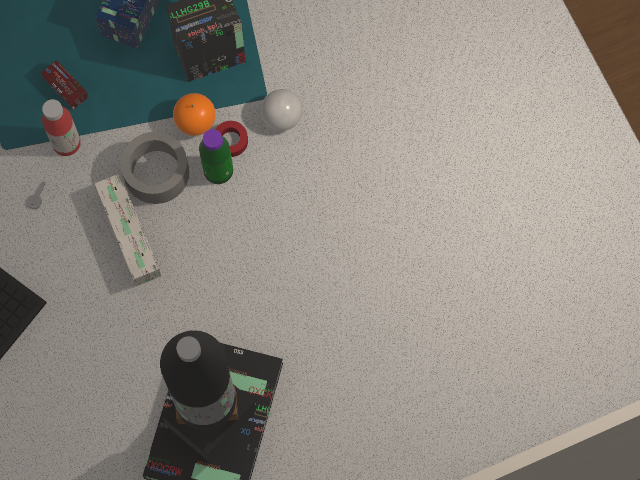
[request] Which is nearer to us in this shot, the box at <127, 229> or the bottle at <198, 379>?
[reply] Looking at the box at <127, 229> and the bottle at <198, 379>, the camera sits closer to the bottle.
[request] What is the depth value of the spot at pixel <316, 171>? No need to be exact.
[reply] The estimated depth of the spot at pixel <316, 171> from the camera is 2.7 meters.
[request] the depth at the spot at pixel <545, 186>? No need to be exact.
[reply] Relative to the camera, the spot at pixel <545, 186> sits at a depth of 2.7 meters.
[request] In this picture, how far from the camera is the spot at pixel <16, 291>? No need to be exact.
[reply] The spot at pixel <16, 291> sits 2.6 meters from the camera.
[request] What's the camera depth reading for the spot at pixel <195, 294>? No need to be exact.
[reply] The camera is separated from the spot at pixel <195, 294> by 2.6 meters.
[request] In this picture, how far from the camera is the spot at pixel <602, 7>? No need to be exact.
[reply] The z-distance from the camera to the spot at pixel <602, 7> is 3.7 meters.
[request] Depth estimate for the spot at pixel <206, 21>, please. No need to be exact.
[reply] The spot at pixel <206, 21> sits 2.6 meters from the camera.
